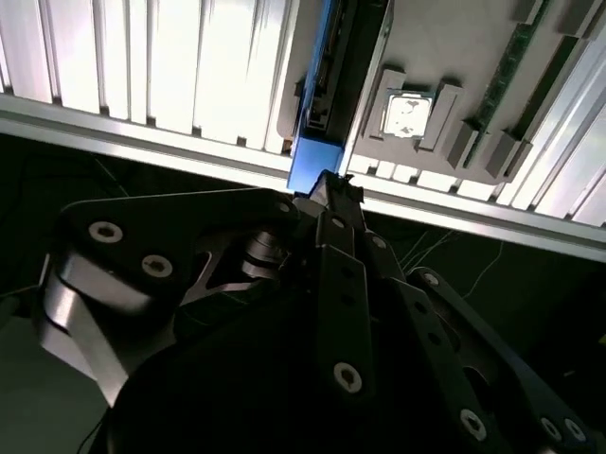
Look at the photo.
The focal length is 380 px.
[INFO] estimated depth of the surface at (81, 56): 29.1 cm.
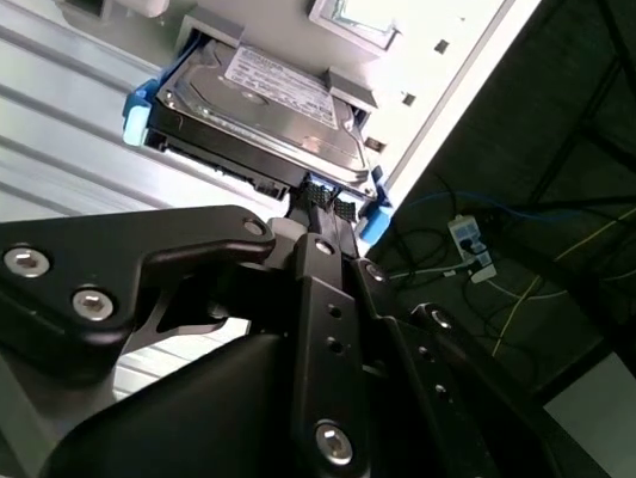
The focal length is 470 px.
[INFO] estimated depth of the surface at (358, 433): 6.8 cm.
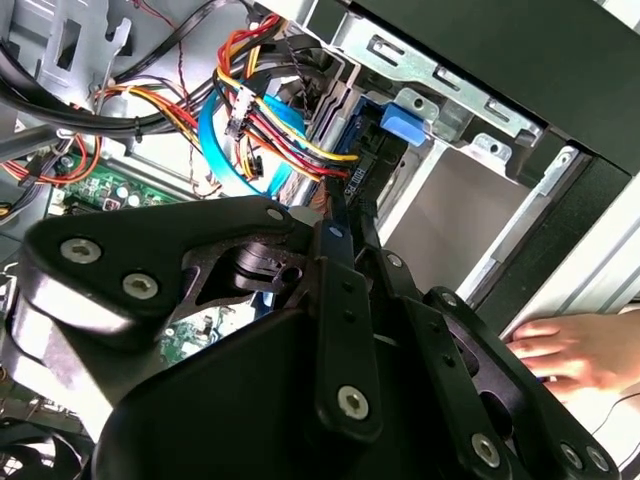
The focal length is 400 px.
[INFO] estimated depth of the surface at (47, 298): 6.5 cm.
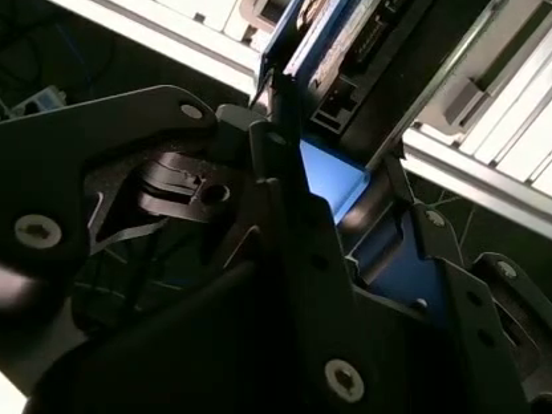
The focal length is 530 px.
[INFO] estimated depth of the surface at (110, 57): 122.3 cm.
